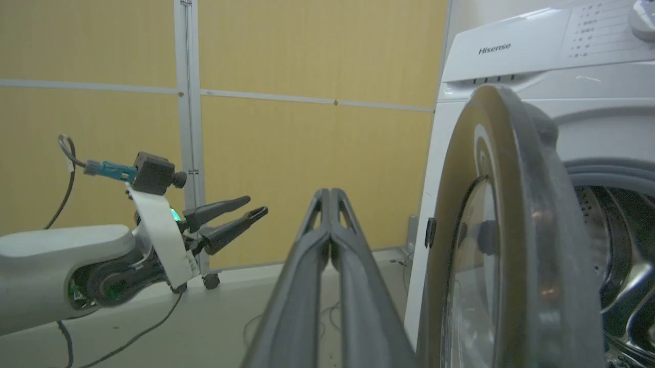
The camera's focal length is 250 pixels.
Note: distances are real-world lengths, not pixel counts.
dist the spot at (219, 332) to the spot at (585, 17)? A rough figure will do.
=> I'd say 112 cm.
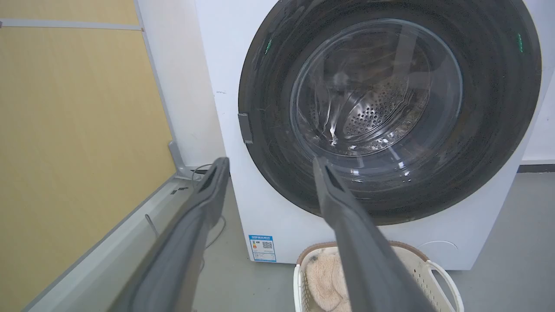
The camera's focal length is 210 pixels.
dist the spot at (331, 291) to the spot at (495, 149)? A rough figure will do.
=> I'd say 42 cm.
